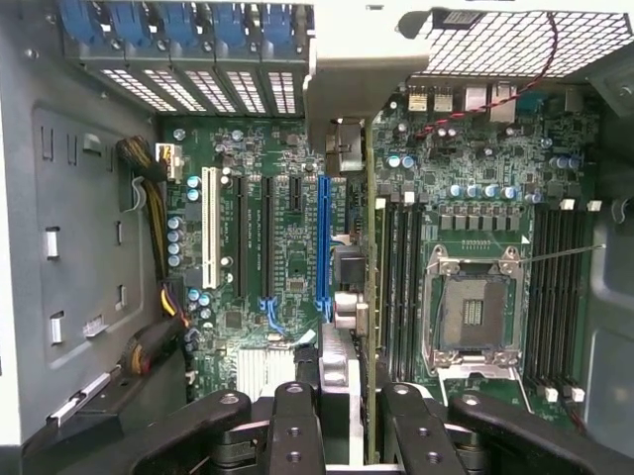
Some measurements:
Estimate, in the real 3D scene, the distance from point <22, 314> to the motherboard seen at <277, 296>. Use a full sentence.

The vector from point <22, 314> to the motherboard seen at <277, 296> has a length of 0.168 m.

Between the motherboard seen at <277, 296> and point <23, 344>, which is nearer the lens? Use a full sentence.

Comparing point <23, 344> and the motherboard seen at <277, 296>, the smaller distance from the camera belongs to point <23, 344>.

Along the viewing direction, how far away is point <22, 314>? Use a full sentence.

The range from the camera to point <22, 314> is 0.151 m.

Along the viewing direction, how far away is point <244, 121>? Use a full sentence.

Seen from the camera, point <244, 121> lies at a depth of 0.284 m.

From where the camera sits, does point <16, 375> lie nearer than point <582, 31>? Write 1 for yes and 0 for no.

1

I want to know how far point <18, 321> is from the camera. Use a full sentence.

Along the camera's viewing axis, point <18, 321> is 0.149 m out.

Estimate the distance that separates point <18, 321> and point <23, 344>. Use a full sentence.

The Euclidean distance from point <18, 321> to point <23, 344> measures 0.010 m.

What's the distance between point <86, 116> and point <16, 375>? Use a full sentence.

Measured in 3D, the distance from point <86, 116> to point <16, 375> is 0.123 m.

